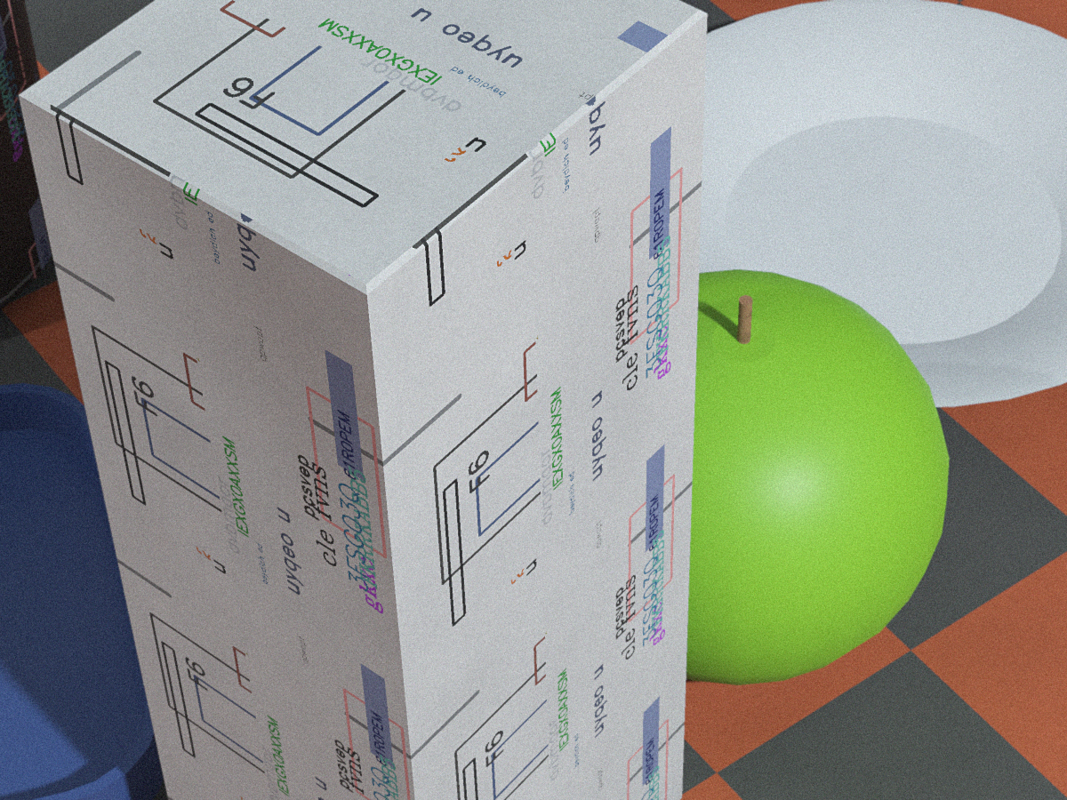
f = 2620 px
1. How far from the camera would you say the plate at x=901, y=178 is? Report lengths in centimeters.
62.3 centimeters
2. How far is the point at x=98, y=537 from me, looking through this camera? Report lengths in centimeters.
55.2 centimeters
3. what depth is the point at x=853, y=133 at
Report lengths in centimeters.
63.5 centimeters
4. How far is the point at x=853, y=133 from the plate at x=901, y=178? Report lengths in centimeters.
1.9 centimeters
5. Measure the point at x=699, y=433 to the point at x=373, y=213, straight line. Report lengths in centimeters.
14.9 centimeters
6. For my depth test, please say which of the point at x=699, y=433 and the point at x=373, y=213 is the farther object.
the point at x=699, y=433
